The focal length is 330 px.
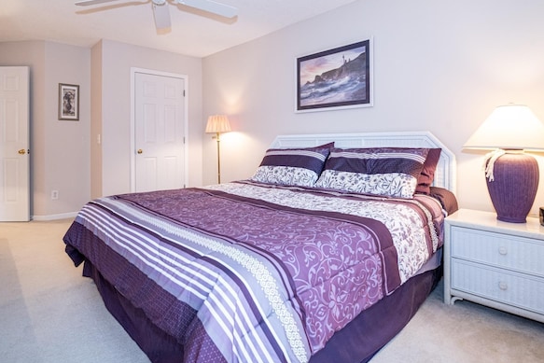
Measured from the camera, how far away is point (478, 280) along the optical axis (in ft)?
6.91

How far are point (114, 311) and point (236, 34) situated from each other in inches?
133

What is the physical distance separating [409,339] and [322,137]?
211 centimetres

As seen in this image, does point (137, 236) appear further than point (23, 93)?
No

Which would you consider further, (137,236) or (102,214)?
(102,214)

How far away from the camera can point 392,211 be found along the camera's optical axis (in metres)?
1.93

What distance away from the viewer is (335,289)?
1335mm

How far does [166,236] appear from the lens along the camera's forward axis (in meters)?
1.53

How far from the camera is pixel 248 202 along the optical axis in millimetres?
2197

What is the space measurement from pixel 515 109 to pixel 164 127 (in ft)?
13.5

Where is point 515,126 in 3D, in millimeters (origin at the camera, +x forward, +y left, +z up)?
(2049, -1479, 335)

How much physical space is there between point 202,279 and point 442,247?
194 cm

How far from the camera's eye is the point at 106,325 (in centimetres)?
193

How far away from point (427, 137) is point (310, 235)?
185 centimetres

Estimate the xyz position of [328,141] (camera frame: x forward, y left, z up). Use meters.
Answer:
(3.42, -0.59, 0.42)

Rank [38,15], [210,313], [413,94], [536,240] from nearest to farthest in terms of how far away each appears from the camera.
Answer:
1. [210,313]
2. [536,240]
3. [413,94]
4. [38,15]

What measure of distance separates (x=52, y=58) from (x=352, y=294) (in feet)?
16.2

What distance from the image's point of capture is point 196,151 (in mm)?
5172

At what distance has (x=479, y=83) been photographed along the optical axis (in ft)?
8.30

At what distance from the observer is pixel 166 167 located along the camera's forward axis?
15.9 feet

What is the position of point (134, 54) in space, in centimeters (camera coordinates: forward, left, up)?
(444, 188, 174)

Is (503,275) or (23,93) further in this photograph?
(23,93)

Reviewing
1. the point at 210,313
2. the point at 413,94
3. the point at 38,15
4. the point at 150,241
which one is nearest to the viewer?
the point at 210,313
